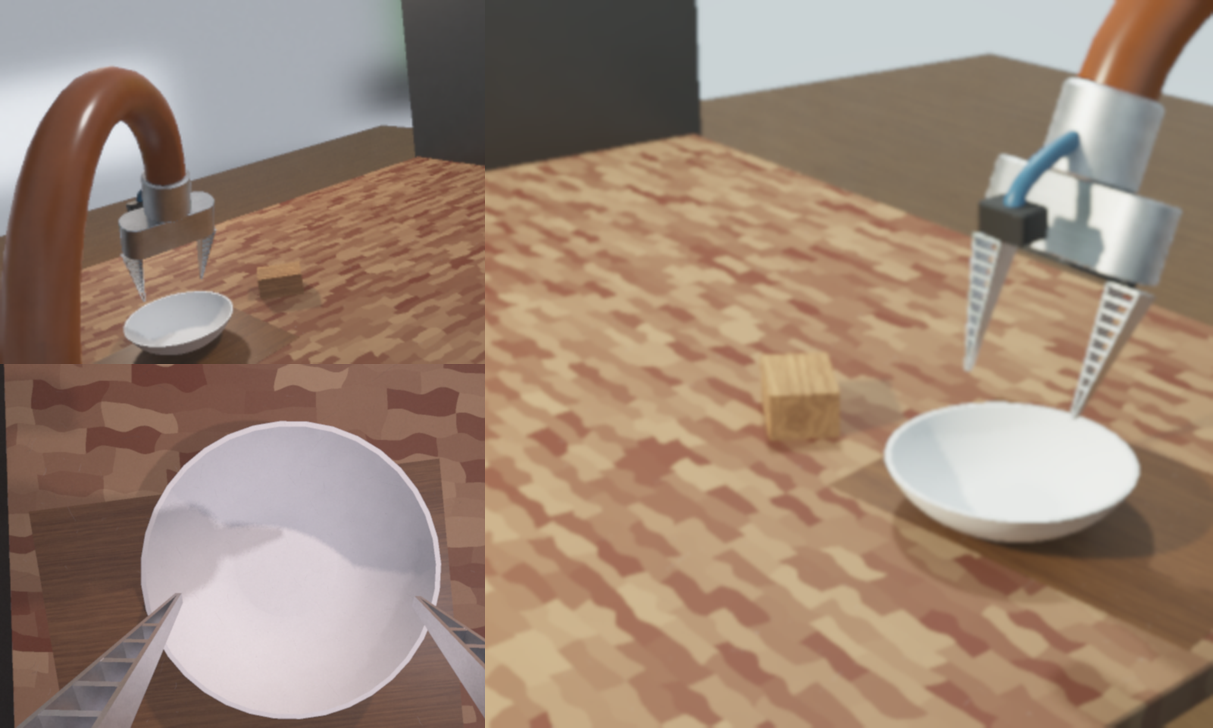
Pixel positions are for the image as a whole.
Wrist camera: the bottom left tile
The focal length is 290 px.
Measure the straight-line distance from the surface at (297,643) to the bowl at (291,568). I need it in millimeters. 56 millimeters
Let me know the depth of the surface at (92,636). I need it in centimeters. 24.0 centimeters
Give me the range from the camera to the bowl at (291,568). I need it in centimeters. 21.9 centimeters
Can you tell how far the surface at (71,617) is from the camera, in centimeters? 24.1 centimeters
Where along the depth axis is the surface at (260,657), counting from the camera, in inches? 8.4 inches
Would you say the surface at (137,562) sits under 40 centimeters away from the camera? yes
